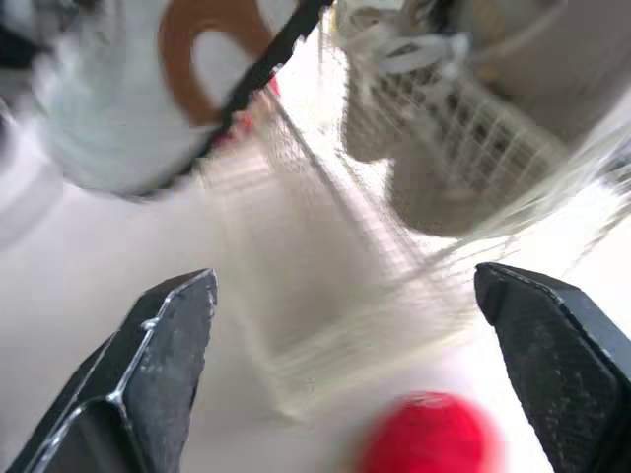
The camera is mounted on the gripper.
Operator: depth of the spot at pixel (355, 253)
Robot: About 0.340 m.
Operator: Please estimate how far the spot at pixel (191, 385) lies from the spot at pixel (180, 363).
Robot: About 0.008 m.
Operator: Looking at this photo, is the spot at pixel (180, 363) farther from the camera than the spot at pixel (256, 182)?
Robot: No.
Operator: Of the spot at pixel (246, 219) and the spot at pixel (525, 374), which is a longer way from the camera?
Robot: The spot at pixel (246, 219).
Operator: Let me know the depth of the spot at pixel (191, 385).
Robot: About 0.081 m.
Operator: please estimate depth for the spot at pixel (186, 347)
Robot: About 0.080 m.
